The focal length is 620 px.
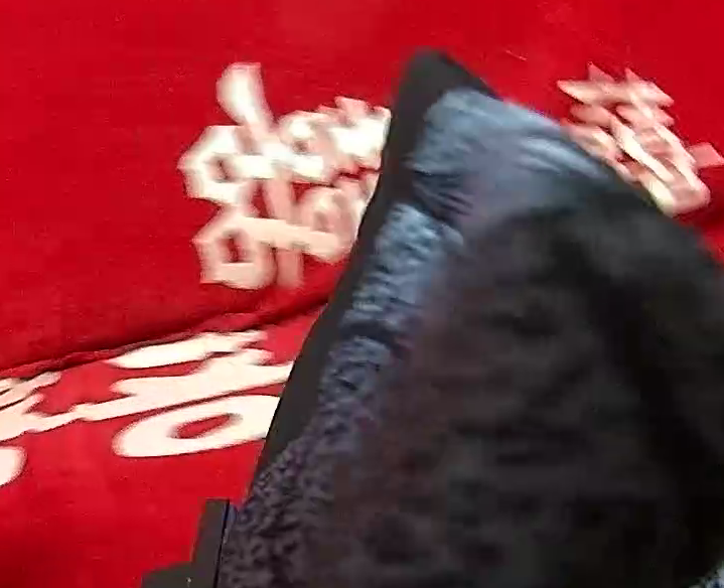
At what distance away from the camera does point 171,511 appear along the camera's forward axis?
305mm

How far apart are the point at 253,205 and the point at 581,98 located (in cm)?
29.8

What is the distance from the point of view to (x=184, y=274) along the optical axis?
1.612ft

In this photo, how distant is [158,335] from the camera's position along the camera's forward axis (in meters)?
0.506

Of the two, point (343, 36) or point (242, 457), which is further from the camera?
point (343, 36)

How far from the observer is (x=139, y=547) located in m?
0.284

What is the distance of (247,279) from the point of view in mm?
504

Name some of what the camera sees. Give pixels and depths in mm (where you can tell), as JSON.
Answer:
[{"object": "red sofa cover", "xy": [86, 198], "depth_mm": 451}, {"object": "pants", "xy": [517, 400]}]

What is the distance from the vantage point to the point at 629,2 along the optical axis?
488mm

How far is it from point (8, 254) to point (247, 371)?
22.5 cm

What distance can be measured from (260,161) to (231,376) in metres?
0.170

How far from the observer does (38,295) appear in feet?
1.527

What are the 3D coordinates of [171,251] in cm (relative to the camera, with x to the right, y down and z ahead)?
(-15.1, -3.6, 48.1)

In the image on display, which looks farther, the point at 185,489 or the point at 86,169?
the point at 86,169

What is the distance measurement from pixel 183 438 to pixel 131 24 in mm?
314

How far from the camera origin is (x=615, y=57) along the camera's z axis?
0.498m

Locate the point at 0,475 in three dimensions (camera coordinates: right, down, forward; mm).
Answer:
(-236, 117, 345)

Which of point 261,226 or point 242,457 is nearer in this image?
point 242,457
